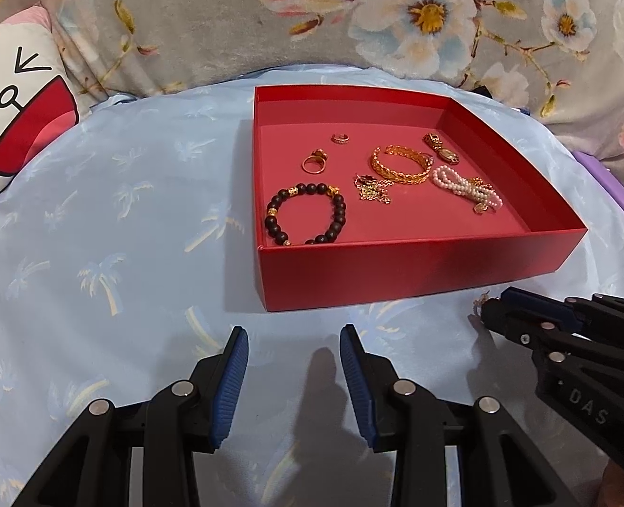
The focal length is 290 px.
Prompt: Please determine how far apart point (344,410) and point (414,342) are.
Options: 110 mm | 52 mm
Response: 52 mm

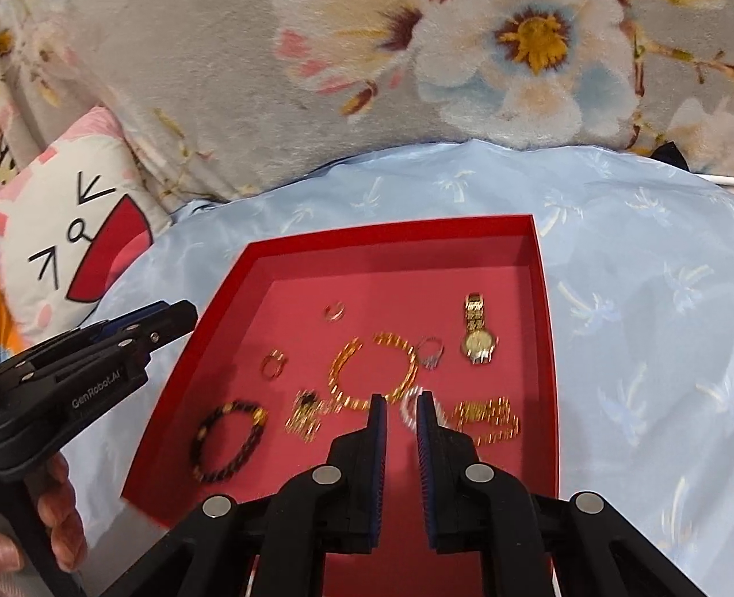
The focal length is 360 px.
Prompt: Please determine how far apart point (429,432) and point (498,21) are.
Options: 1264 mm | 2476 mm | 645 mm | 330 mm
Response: 330 mm

